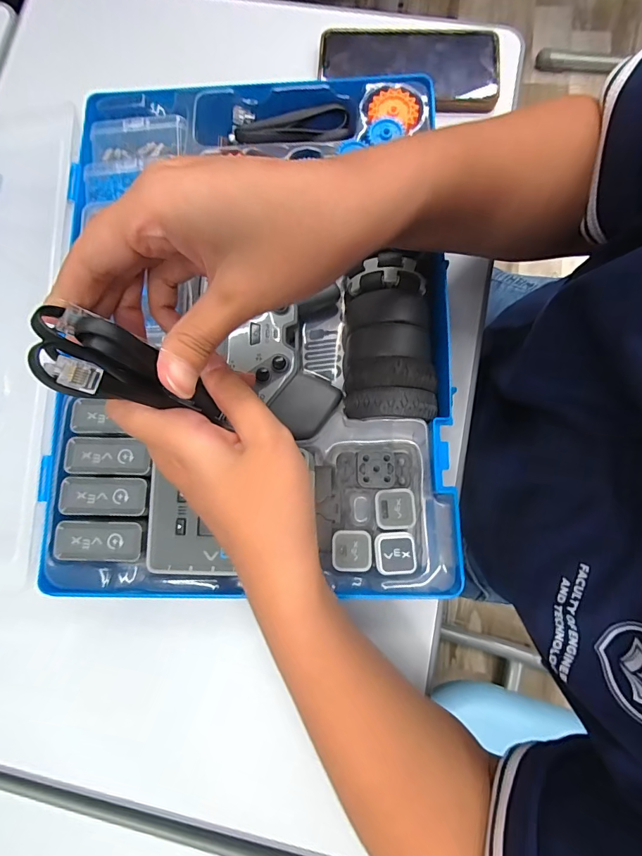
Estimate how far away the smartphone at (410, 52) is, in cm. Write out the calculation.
Opposite edges: (318, 70), (499, 70)
Physical span parallel to the image plane: about 16.6 cm
Apparent span = 499 - 318 = 181 px
Focal length: about 400 px
Depth = focal length * physical span / apparent span = 400 * 16.6 / 181 = 36.7 cm
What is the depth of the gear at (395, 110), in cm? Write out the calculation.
Opposite edges: (366, 110), (422, 110)
Physical span parallel to the image plane: about 3.9 cm
Apparent span = 422 - 366 = 56 px
Depth = focal length * physical span / apparent span = 400 * 3.9 / 56 = 27.9 cm
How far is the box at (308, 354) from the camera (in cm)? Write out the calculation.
Opposite edges: (236, 85), (236, 597)
Physical span parallel to the image plane: about 37.4 cm
Apparent span = 597 - 85 = 512 px
Depth = focal length * physical span / apparent span = 400 * 37.4 / 512 = 29.2 cm
